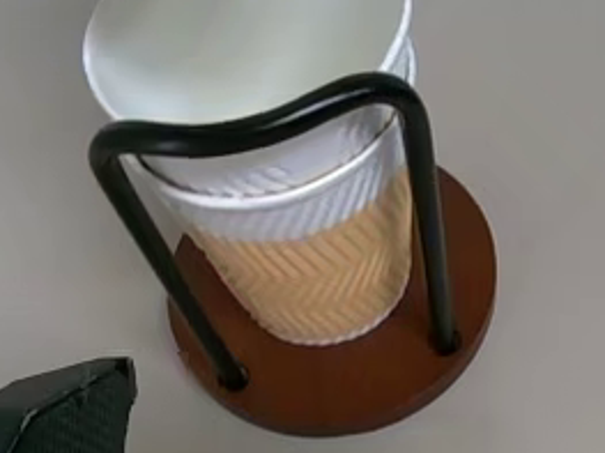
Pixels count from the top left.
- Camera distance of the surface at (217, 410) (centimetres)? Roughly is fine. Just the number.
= 28
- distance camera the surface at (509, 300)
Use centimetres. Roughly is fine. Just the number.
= 28
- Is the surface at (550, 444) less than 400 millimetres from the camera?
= Yep.
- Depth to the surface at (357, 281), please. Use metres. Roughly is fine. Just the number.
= 0.24
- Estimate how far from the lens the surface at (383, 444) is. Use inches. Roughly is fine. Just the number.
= 11
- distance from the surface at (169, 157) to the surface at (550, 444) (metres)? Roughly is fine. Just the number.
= 0.15
